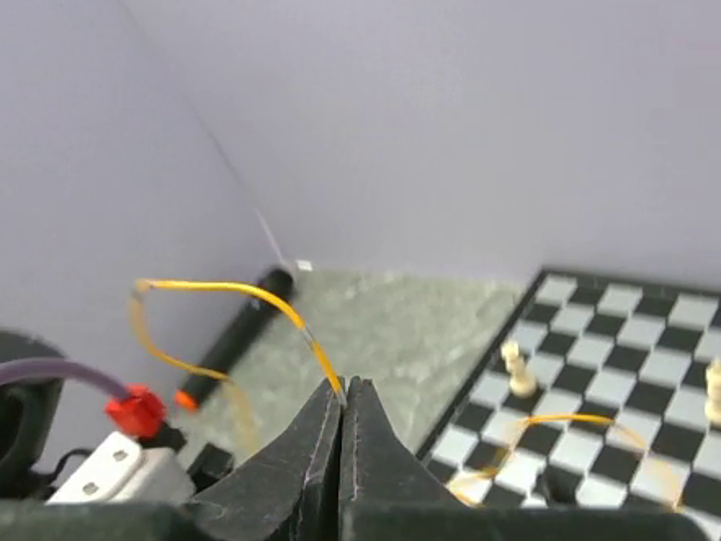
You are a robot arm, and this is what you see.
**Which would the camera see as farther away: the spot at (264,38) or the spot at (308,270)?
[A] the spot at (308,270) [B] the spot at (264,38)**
A

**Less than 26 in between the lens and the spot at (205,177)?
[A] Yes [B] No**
B

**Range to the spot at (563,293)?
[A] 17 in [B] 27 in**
B

